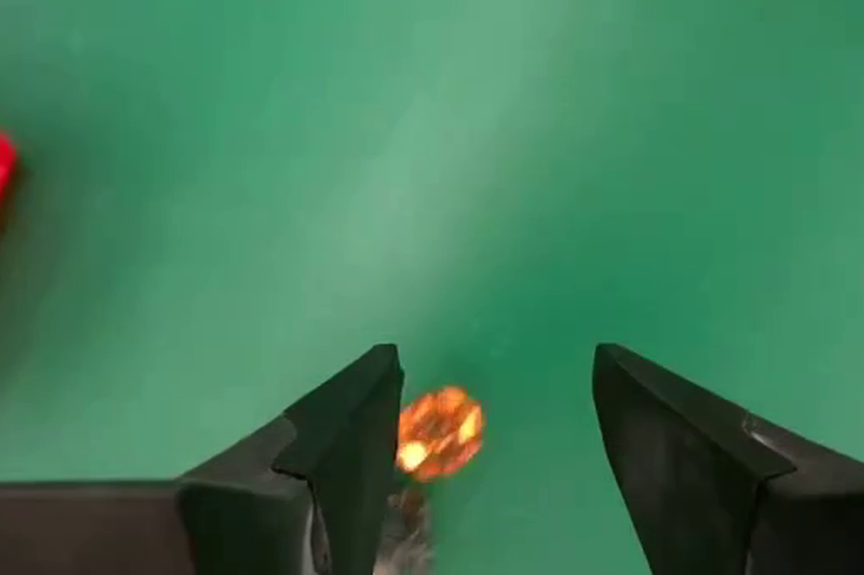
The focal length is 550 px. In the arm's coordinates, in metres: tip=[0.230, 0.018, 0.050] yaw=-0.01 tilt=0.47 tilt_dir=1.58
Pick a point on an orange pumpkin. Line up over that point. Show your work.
Orange pumpkin: at (441, 432)
Going straight down, the gripper lands at: (483, 364)
Error right in the image ~ -0.012 m
Error up in the image ~ -0.017 m
Image right, in the arm's axes = (cos(yaw), sin(yaw)) = (cos(-0.01), sin(-0.01)) = (1.000, -0.010)
Image up, in the arm's axes = (-sin(yaw), cos(yaw)) = (0.010, 1.000)
Move = error right * image right + error up * image up = -0.012 * (1.000, -0.010) + (-0.017) * (0.010, 1.000) = (-0.012, -0.017) m
New position = tip + move = (0.230, 0.018) + (-0.012, -0.017) = (0.218, 0.001) m
Distance to move = sqrt((-0.012)**2 + (-0.017)**2) = 0.021 m
Lined up before moving (within 0.02 m)? 0.021 >= 0.02, so no
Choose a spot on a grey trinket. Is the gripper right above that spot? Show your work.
Grey trinket: at (400, 538)
Going straight down, the gripper lands at: (483, 364)
Error right in the image ~ -0.023 m
Error up in the image ~ -0.047 m
Image right, in the arm's axes = (cos(yaw), sin(yaw)) = (cos(-0.01), sin(-0.01)) = (1.000, -0.010)
Image up, in the arm's axes = (-sin(yaw), cos(yaw)) = (0.010, 1.000)
Move = error right * image right + error up * image up = -0.023 * (1.000, -0.010) + (-0.047) * (0.010, 1.000) = (-0.023, -0.047) m
New position = tip + move = (0.230, 0.018) + (-0.023, -0.047) = (0.207, -0.029) m
Distance to move = sqrt((-0.023)**2 + (-0.047)**2) = 0.052 m
Lined up (within 0.02 m)? 0.052 >= 0.02, so no
